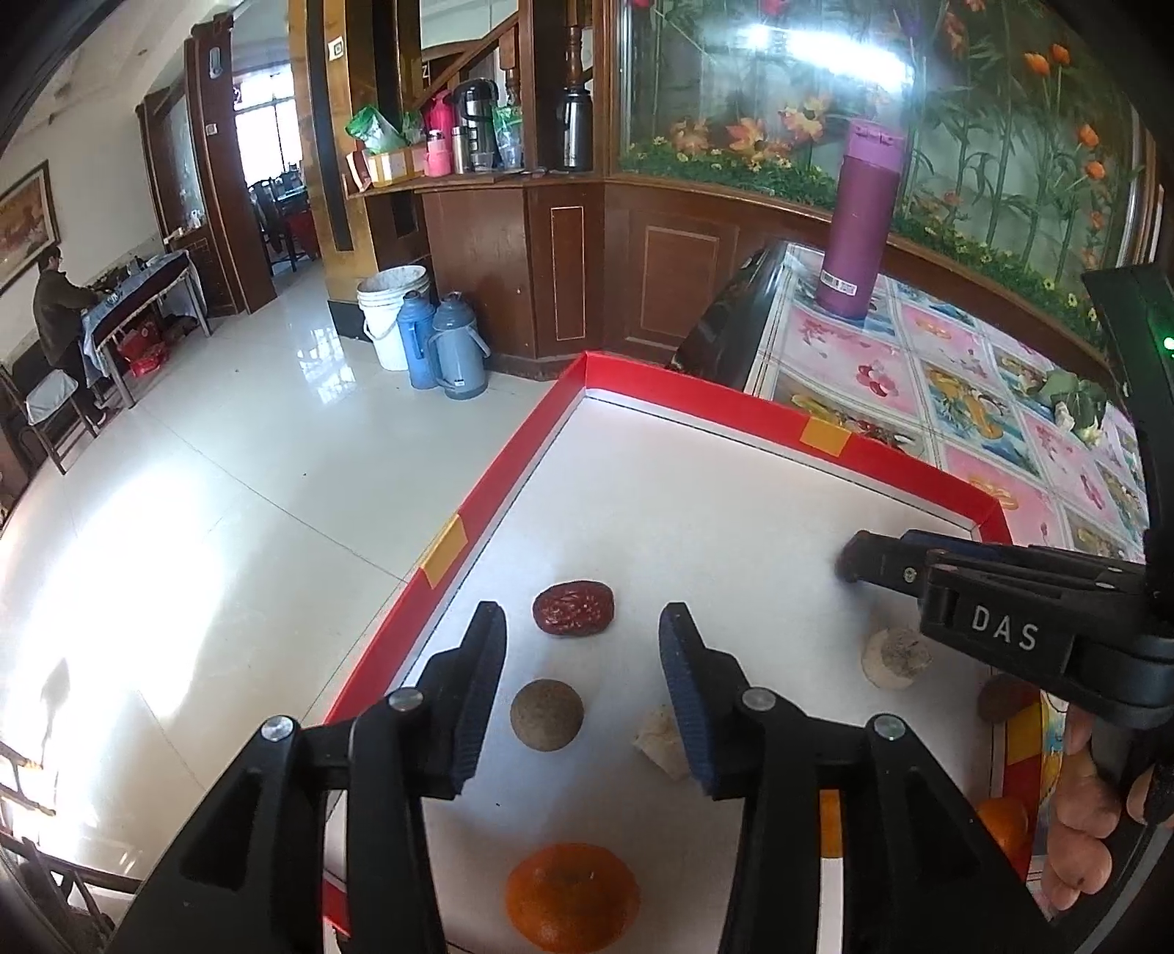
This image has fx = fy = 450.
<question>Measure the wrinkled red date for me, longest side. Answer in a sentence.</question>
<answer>The real-world length of the wrinkled red date comes to approximately 2.9 centimetres.</answer>
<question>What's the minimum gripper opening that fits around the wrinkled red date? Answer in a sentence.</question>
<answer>The wrinkled red date is roughly 2.0 centimetres across.</answer>
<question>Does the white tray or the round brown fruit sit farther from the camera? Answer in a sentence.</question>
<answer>Of the pair the white tray and the round brown fruit, the one farther out is the white tray.</answer>
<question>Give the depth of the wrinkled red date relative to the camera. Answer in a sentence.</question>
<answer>The camera depth at the wrinkled red date is 15.0 centimetres.</answer>
